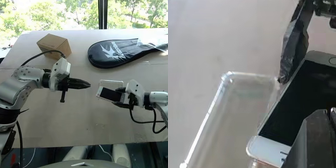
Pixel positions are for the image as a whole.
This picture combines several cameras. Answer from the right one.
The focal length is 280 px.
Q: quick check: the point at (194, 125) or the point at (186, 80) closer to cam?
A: The point at (194, 125).
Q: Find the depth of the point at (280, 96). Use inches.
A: 9.2 in.
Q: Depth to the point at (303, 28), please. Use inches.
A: 10.0 in.
